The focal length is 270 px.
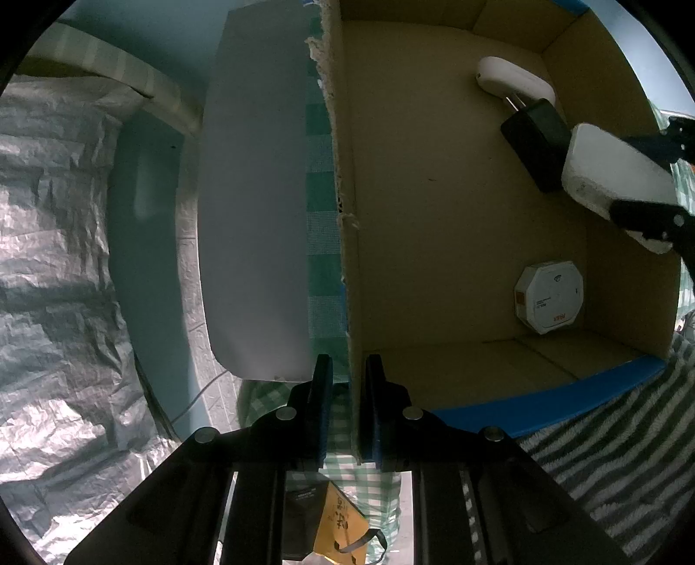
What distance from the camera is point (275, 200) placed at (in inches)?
6.89

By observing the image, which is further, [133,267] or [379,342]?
[133,267]

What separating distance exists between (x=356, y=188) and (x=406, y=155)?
4.3 cm

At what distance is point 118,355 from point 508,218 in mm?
396

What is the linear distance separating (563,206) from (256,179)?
24.7 centimetres

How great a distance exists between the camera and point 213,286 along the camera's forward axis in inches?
7.42

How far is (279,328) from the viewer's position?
190 millimetres

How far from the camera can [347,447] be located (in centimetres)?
59.8

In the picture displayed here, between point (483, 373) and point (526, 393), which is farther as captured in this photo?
point (483, 373)

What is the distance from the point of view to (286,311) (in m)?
0.19

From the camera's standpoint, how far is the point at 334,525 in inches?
20.73

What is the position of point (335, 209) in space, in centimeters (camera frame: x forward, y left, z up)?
(17.3, 0.7, 5.8)

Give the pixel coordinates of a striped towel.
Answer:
[608,460]

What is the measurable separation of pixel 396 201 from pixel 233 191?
0.12 metres

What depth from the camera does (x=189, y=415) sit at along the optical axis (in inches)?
19.53

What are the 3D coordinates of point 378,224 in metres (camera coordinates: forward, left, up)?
(0.171, -0.022, 0.047)

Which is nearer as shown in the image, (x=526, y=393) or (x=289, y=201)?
(x=526, y=393)

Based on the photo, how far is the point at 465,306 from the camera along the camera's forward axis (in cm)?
17.6
